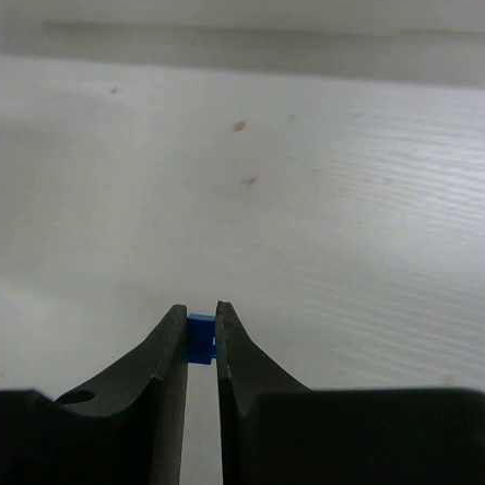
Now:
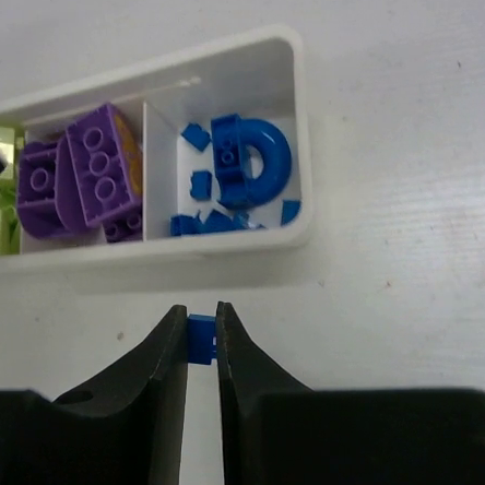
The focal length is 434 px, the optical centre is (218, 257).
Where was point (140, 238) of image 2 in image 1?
out of view
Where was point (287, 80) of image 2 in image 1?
out of view
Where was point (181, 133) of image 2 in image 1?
out of view
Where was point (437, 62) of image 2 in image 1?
out of view
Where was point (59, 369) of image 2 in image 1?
[138, 159]
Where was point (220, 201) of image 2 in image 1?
out of view
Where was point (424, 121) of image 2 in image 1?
out of view
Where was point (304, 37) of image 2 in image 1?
out of view
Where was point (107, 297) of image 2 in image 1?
[228, 72]
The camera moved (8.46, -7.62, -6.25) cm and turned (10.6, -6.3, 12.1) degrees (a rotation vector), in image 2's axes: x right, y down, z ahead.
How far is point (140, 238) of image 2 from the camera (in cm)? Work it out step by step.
Same point in image 1: out of view, so can't triangulate
Estimated depth ≈ 24.7 cm
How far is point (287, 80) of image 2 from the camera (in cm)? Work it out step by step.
Same point in image 1: out of view, so can't triangulate
Estimated depth ≈ 21.5 cm
